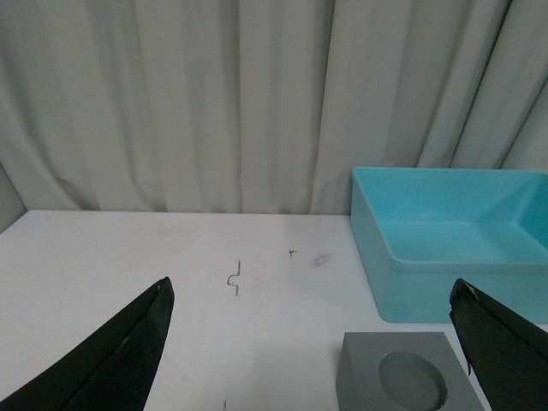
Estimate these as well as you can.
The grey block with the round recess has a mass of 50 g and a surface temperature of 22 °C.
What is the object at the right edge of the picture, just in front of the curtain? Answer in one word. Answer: Bin
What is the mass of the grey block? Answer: The grey block has a mass of 50 g.
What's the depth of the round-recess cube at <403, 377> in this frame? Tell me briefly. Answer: Looks like 27.8 cm.
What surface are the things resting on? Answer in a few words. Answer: A white tabletop
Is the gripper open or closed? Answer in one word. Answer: Open
